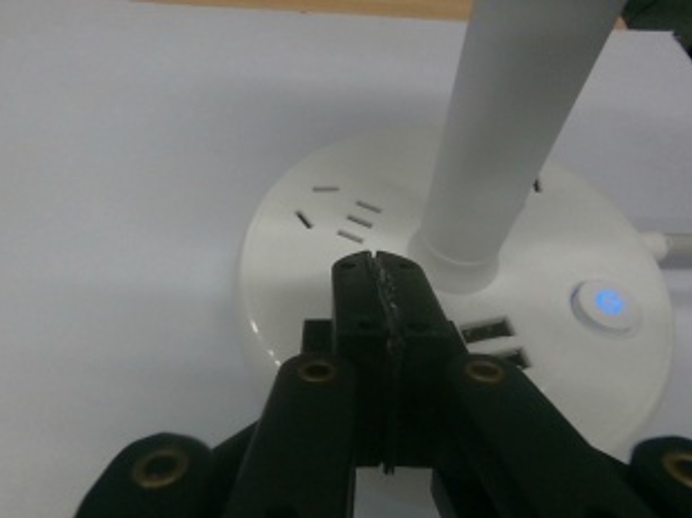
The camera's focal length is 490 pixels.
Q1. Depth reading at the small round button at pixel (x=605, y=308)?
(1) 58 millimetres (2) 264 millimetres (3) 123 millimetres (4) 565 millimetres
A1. (3)

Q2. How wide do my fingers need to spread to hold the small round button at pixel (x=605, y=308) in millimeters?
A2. 18 millimetres

